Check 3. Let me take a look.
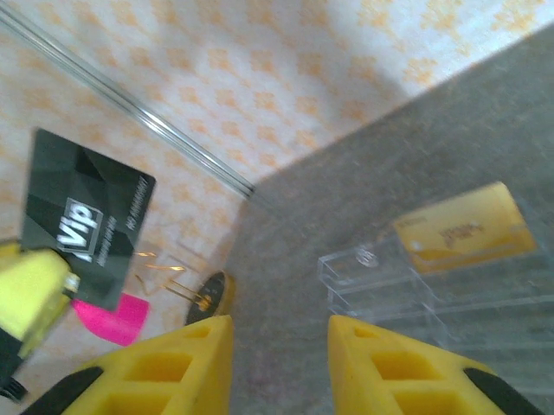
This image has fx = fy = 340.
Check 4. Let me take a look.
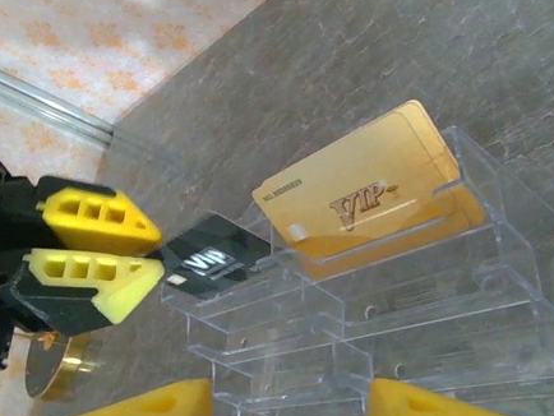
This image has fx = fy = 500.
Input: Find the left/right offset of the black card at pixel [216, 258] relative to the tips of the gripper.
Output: 40 mm to the left
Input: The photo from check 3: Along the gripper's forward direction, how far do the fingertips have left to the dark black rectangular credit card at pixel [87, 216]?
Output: about 69 mm
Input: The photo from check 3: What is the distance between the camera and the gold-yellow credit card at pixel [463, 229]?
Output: about 268 mm
